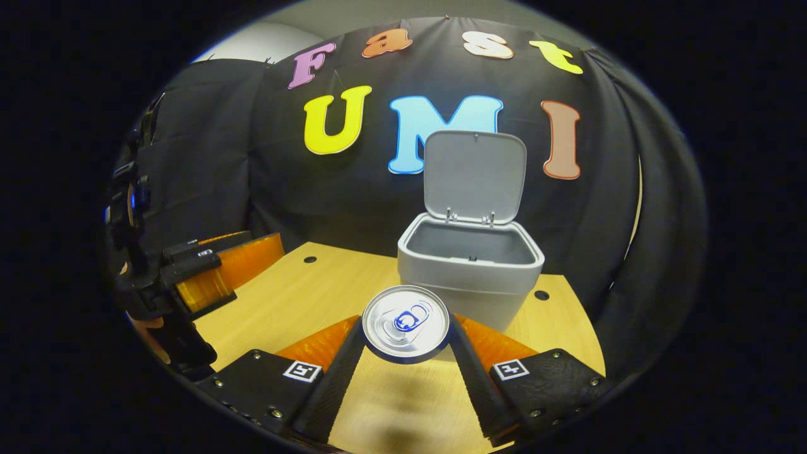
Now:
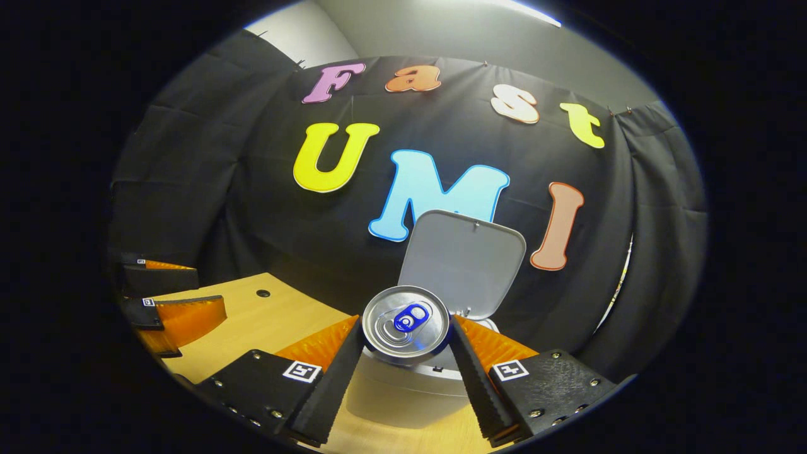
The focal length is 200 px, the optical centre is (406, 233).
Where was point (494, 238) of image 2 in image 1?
[495, 145]
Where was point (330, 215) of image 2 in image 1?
[351, 169]
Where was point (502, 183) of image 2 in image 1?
[497, 107]
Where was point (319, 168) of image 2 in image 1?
[328, 133]
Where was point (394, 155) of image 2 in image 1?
[393, 104]
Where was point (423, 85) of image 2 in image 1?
[396, 45]
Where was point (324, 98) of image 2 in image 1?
[308, 79]
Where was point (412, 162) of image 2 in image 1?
[410, 106]
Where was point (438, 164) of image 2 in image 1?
[434, 102]
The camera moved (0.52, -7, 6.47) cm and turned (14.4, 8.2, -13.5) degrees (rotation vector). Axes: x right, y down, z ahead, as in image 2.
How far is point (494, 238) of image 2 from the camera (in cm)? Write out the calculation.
Match in image 1: (495, 145)
Lens distortion: too large to triangulate
Depth by eye ≈ 29.5 cm
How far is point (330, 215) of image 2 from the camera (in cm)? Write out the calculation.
Match in image 1: (351, 169)
Lens distortion: too large to triangulate
Depth by eye ≈ 60.8 cm
